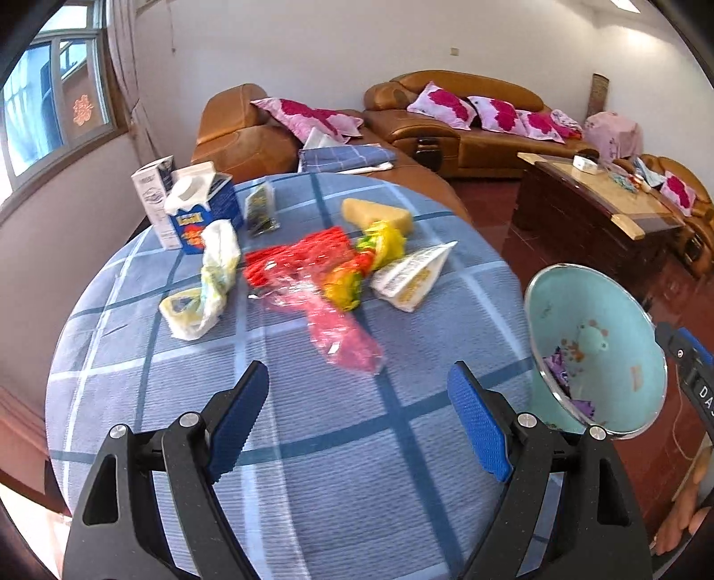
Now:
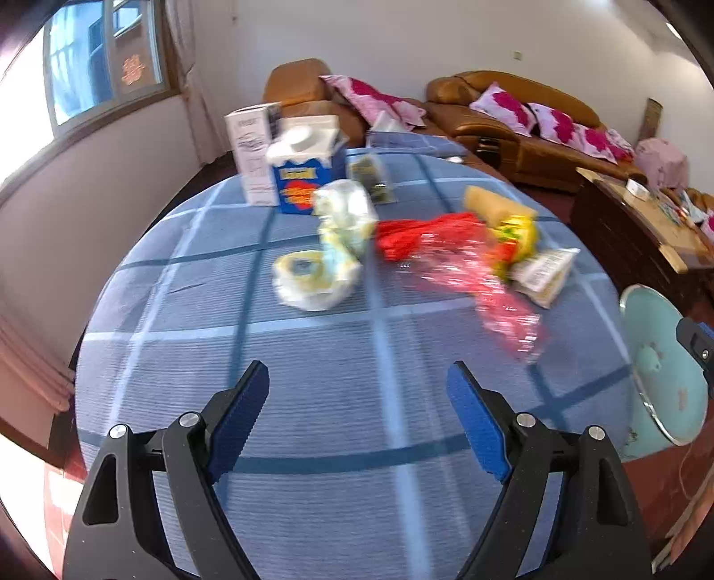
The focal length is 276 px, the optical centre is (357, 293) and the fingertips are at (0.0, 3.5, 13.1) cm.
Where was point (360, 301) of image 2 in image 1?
[231, 327]
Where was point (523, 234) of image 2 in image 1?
[377, 240]
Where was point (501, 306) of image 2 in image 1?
[324, 322]
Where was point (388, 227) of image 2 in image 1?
[254, 257]
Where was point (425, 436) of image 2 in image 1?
[266, 442]
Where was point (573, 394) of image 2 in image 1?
[426, 401]
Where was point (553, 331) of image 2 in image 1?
[415, 335]
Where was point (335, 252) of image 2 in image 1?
[206, 288]
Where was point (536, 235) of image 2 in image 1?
[398, 238]
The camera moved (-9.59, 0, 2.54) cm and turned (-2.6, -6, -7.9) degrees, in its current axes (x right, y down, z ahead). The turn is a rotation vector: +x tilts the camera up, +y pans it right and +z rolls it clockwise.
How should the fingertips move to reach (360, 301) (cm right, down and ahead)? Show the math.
Same point in image 1: (231, 327)
Lens distortion: too large to triangulate
Depth by eye ≈ 21.6 cm
Right of the camera = (x - centre x) × depth / focal length = (360 - 357) × 21.6 / 276 = 0.2 cm
Down from the camera = (y - centre y) × depth / focal length = (301 - 293) × 21.6 / 276 = 0.6 cm
Offset = (right, down, depth) - fingertips = (0.2, 0.6, 21.6) - (0.0, 3.5, 13.1) = (0.2, -2.9, 8.5) cm
If I closed now, would that point be between the fingertips? no
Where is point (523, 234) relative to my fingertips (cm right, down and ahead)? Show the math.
Same point in image 1: (377, 240)
Lens distortion: too large to triangulate
Depth by eye ≈ 21.0 cm
Right of the camera ≈ 14.8 cm
Down from the camera ≈ -5.3 cm
Offset = (right, down, depth) - fingertips = (14.8, -5.3, 21.0) - (0.0, 3.5, 13.1) = (14.8, -8.8, 7.9) cm
If I closed now, would that point be between the fingertips? no
